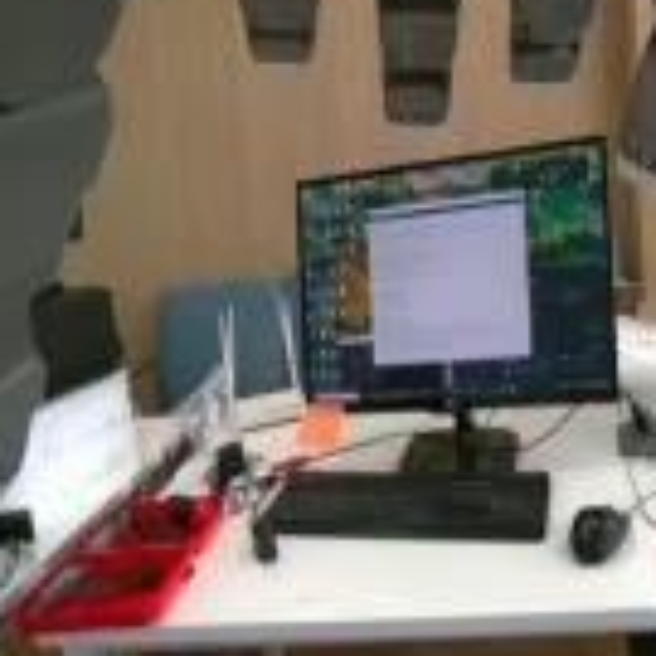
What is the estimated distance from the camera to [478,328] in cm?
110.9

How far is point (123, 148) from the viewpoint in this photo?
3079 mm

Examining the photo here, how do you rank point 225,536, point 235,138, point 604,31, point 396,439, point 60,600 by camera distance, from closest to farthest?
point 60,600, point 225,536, point 396,439, point 604,31, point 235,138

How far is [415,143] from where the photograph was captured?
277.2 cm

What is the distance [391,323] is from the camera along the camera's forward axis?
3.833ft

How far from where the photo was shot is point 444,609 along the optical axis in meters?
0.795

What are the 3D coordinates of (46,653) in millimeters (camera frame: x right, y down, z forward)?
(-981, 858, 2416)

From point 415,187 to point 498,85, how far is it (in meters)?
1.715

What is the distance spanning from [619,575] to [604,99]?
214.5 cm

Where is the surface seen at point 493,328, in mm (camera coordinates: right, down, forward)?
(277, 0, 1099)

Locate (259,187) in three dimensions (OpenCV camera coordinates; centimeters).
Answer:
(-29.2, -46.5, 293.8)

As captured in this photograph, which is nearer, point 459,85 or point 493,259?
point 493,259

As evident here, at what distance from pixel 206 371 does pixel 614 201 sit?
1.724 meters

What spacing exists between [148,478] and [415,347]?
59.4cm

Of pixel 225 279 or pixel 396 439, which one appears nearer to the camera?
pixel 396 439

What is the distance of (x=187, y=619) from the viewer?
872 mm

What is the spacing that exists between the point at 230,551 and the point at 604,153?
29.41 inches

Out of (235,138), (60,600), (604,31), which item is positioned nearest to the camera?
(60,600)

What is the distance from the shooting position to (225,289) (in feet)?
9.162

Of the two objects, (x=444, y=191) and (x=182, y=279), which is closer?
(x=444, y=191)

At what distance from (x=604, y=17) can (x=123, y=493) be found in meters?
2.270

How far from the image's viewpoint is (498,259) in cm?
109.6

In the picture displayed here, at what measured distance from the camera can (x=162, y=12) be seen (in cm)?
297.8
